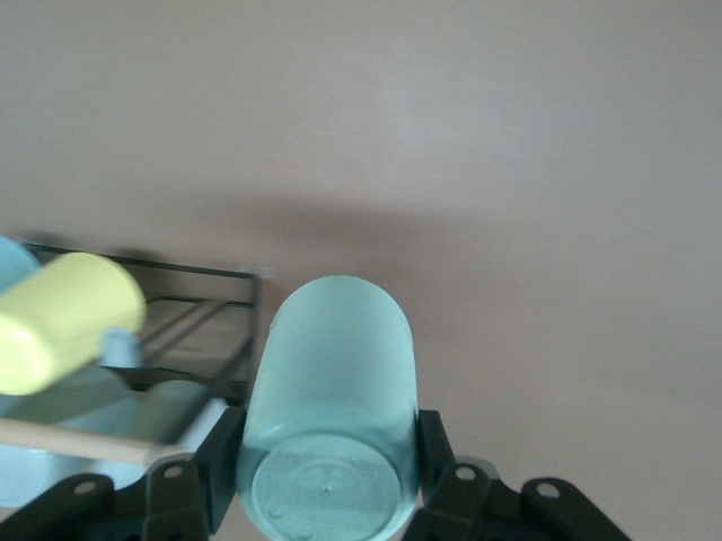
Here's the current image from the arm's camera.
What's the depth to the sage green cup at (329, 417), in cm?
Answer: 12.8 centimeters.
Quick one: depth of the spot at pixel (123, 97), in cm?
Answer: 36.6 centimeters.
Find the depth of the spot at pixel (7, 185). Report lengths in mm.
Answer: 389 millimeters.
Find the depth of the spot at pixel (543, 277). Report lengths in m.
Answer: 0.385 meters.
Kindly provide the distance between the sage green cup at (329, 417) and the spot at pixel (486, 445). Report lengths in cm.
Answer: 35.2 centimeters.
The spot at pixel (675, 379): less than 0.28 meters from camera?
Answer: No.
